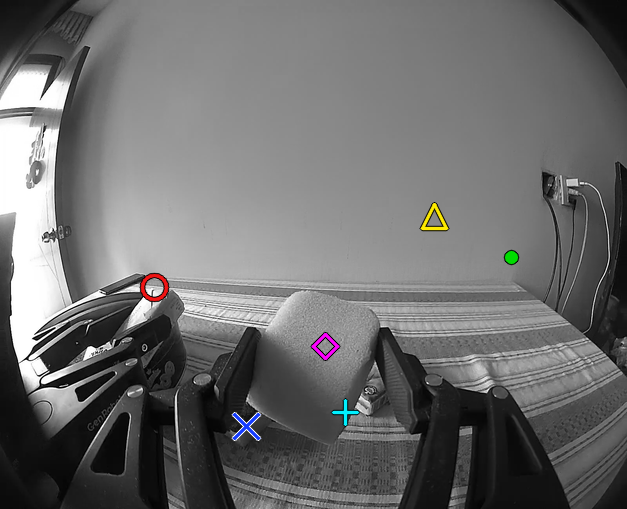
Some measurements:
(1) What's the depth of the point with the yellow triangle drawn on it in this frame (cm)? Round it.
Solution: 46 cm
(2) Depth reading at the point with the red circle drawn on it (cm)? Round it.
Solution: 53 cm
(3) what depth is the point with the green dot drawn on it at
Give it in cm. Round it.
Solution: 45 cm
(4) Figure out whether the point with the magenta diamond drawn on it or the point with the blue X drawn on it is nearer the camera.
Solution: The point with the magenta diamond drawn on it
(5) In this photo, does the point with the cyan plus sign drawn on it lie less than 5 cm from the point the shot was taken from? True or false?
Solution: False
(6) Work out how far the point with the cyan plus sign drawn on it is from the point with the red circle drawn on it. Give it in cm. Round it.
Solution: 62 cm
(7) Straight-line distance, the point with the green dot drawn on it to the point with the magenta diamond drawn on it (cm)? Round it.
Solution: 60 cm
